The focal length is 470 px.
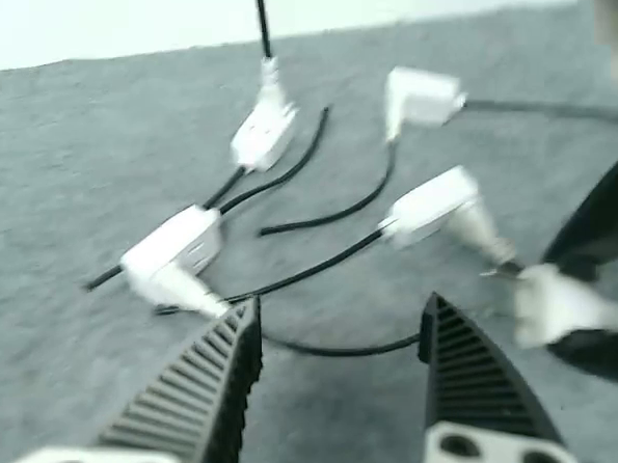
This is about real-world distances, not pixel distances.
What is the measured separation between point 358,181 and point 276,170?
0.155ft

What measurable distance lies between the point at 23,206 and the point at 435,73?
10.38 inches

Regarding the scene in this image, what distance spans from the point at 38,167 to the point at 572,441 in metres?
0.299

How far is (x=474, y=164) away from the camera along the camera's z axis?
0.266 m

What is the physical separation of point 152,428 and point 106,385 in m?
0.133

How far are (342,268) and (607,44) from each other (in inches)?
10.40

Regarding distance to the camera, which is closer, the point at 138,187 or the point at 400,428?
the point at 400,428

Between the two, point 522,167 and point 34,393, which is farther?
point 522,167

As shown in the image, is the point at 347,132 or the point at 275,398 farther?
the point at 347,132

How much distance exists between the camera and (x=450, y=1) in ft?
1.211

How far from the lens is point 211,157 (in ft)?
0.899

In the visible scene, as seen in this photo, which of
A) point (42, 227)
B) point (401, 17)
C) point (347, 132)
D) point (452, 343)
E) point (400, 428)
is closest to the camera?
point (452, 343)

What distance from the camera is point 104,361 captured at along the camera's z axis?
20.4cm

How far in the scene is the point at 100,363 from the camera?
0.203 m

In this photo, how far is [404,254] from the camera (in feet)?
0.764

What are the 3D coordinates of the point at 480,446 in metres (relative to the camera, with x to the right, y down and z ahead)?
(0.027, 0.033, 0.073)

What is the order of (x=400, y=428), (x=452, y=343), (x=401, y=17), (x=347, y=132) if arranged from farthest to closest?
(x=401, y=17), (x=347, y=132), (x=400, y=428), (x=452, y=343)

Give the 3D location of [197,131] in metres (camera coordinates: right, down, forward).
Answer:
(-0.068, -0.061, 0.287)

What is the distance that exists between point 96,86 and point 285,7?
0.526 feet

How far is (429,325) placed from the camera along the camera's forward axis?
0.119 metres

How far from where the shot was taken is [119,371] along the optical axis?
0.201m

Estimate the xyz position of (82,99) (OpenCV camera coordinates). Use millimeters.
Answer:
(-148, -87, 308)

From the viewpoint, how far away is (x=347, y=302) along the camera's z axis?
0.218 meters
